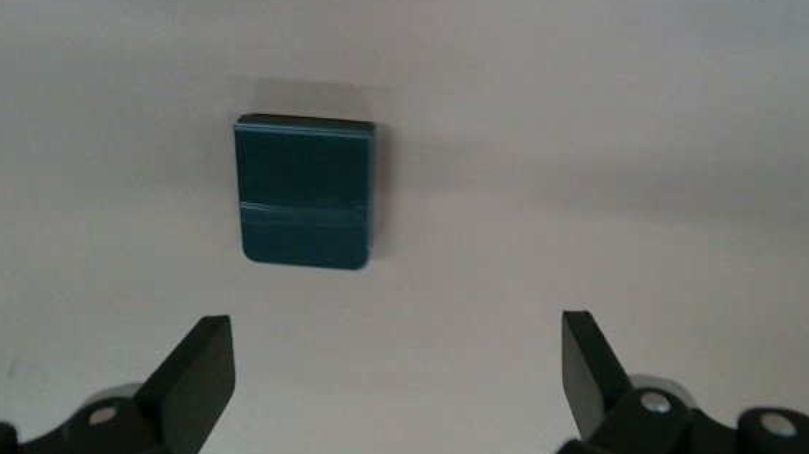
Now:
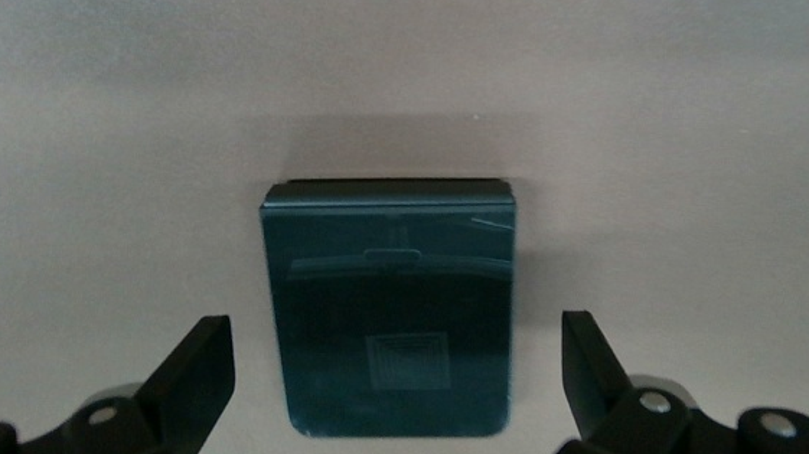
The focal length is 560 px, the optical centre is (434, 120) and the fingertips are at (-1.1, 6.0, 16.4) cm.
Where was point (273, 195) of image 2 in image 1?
[241, 119]
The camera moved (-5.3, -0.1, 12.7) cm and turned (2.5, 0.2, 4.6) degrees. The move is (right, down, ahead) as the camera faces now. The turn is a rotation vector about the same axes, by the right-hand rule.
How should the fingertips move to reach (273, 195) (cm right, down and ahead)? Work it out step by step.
Same point in image 1: (241, 119)
Lens distortion: small
With the camera's turn undone = (241, 119) rotated by (-2.5, -0.2, -4.6) degrees = (240, 159)
Shift in y = 159 − 195 = -36 px
Pixels from centre = 159 − 120 = 39 px
Depth = (focal length × move down − pixels from centre × move ahead) / shift = (560 × (-0.1) − 39 × 12.7) / (-36) = (-56 − 495.3) / (-36) = -551.3 / (-36) = 15.3 cm
Right of the camera = (x − centre x) × depth / focal length = (273 − 434) × 15.3 / 560 = -4.4 cm
Down from the camera = (y − centre y) × depth / focal length = (195 − 120) × 15.3 / 560 = 2.0 cm
From the fingertips = (right, down, depth) − fingertips = (-4.4, 2.0, 15.3) − (-1.1, 6.0, 16.4) = (-3.3, -4.0, -1.1) cm
If I closed now, would that point be between the fingertips? no
